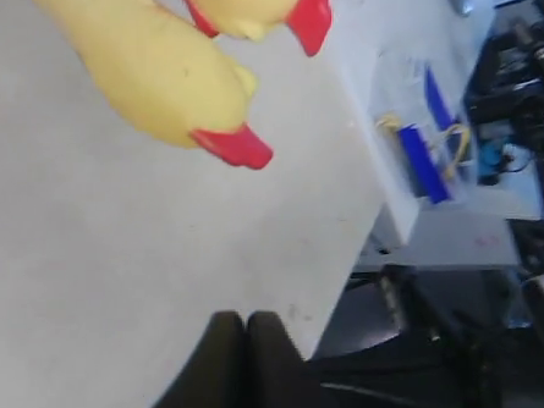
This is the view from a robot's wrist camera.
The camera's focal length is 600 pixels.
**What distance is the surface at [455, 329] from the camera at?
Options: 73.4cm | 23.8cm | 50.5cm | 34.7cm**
34.7cm

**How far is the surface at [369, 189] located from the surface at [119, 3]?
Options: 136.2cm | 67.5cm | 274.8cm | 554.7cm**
67.5cm

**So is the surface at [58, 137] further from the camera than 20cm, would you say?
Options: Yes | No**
Yes

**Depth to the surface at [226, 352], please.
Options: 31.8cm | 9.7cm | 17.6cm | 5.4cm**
9.7cm

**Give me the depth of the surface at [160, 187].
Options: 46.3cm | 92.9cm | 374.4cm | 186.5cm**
46.3cm

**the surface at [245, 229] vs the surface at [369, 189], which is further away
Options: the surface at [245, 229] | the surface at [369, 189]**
the surface at [369, 189]

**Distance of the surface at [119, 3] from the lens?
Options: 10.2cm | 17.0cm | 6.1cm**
17.0cm

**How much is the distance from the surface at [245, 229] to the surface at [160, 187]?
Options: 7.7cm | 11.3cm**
11.3cm

